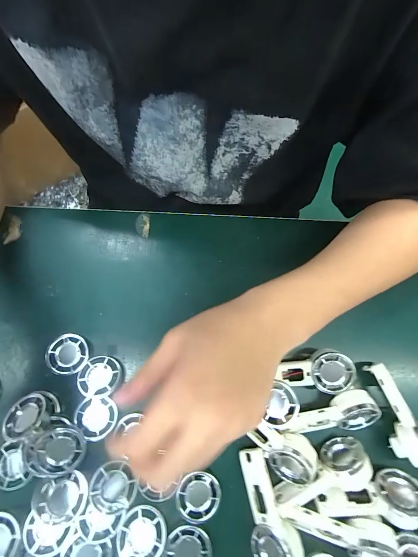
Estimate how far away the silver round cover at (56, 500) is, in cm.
22.7
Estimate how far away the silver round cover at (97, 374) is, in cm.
26.2
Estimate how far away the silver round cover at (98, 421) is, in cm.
25.4
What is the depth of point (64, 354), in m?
0.266
